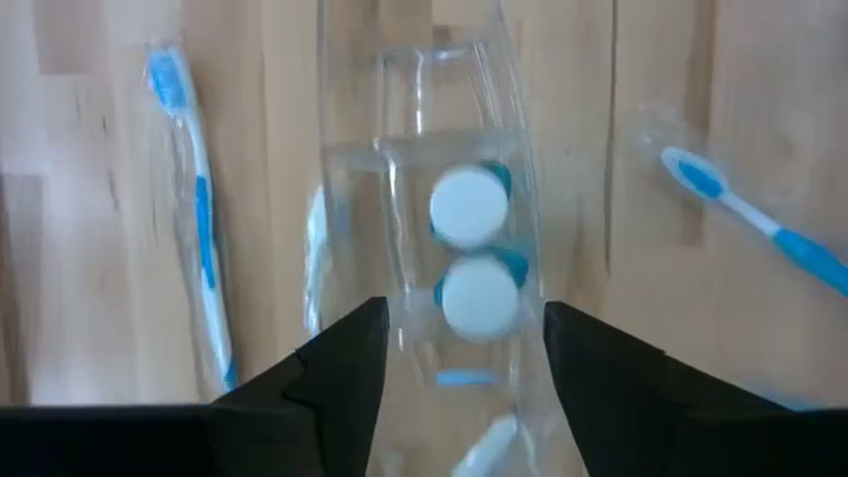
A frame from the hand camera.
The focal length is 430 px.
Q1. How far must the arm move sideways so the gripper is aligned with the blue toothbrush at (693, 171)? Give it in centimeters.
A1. 11.4 centimeters right

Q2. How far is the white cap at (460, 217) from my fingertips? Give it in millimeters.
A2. 58 millimeters

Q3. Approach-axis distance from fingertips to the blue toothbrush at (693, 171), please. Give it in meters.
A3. 0.102 meters

